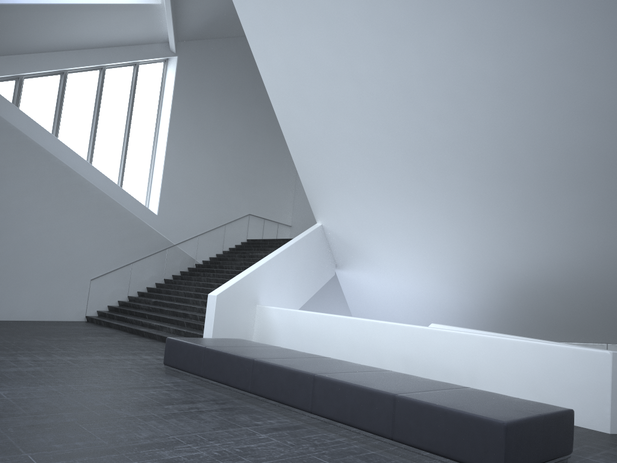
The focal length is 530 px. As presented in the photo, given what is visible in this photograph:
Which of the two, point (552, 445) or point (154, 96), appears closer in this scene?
point (552, 445)

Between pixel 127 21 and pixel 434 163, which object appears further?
pixel 127 21

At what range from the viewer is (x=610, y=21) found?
265 inches

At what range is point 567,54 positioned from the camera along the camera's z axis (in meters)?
7.43

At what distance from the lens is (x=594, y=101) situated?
7645mm

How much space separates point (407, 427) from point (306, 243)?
10965 mm

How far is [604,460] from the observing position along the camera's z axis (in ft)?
18.9

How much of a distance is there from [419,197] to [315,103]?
3.26m

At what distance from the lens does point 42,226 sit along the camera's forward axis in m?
15.1

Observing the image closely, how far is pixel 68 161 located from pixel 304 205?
39.5ft

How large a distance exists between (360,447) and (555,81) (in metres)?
5.90

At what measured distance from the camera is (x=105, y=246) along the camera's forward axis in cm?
1693

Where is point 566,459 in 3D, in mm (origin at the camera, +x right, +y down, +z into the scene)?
(2581, 2285, 5353)

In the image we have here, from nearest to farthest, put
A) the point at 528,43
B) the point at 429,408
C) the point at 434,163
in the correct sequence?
1. the point at 429,408
2. the point at 528,43
3. the point at 434,163

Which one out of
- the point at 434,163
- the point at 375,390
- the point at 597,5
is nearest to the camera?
the point at 375,390

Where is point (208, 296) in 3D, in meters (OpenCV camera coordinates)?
(-2.16, 1.41, 11.56)

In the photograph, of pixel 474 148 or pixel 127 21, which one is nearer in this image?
pixel 474 148

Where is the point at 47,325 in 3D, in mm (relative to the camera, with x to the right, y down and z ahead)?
(-6822, 2469, 13988)

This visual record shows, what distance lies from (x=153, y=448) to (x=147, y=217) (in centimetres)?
1452

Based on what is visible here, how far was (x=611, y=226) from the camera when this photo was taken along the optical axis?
8.99m

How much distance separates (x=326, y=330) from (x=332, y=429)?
5491 millimetres

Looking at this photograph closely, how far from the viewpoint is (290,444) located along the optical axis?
524 centimetres

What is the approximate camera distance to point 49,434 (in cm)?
479
